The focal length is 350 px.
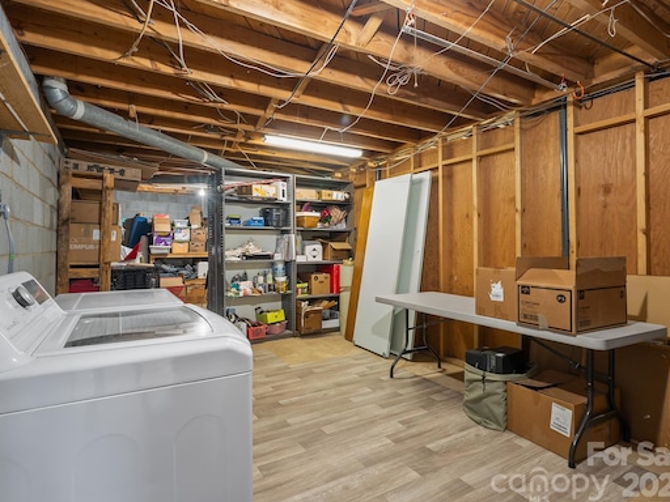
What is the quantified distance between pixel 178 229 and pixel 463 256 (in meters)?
3.38

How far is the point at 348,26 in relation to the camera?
1989 millimetres

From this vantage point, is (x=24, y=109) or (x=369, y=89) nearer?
(x=24, y=109)

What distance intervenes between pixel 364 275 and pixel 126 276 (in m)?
2.59

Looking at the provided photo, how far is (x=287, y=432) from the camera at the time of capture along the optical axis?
2231mm

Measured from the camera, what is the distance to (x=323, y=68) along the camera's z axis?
7.70ft

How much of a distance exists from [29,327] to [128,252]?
147 inches

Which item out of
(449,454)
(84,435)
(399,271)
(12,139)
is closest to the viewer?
(84,435)

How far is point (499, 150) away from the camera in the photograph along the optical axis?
323 centimetres

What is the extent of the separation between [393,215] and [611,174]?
1.89 meters

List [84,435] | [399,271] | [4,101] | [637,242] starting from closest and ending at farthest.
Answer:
[84,435]
[4,101]
[637,242]
[399,271]

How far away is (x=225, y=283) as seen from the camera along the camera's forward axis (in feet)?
13.7

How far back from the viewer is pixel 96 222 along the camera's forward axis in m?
2.91

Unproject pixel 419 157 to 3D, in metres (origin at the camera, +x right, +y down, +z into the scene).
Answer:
(0.95, -1.08, 4.09)

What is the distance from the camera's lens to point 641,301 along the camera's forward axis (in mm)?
2369

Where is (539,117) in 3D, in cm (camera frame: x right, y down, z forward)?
(164, -110, 297)

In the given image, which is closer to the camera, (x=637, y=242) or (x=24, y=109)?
(x=24, y=109)

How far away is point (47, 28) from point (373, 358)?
3.61 metres

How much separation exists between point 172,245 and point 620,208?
14.2 feet

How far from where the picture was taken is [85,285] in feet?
9.59

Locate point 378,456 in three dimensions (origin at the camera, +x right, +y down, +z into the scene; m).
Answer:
(0.23, 1.15, 2.02)

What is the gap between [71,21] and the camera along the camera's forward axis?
1817 mm

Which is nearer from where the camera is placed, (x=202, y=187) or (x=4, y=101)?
(x=4, y=101)
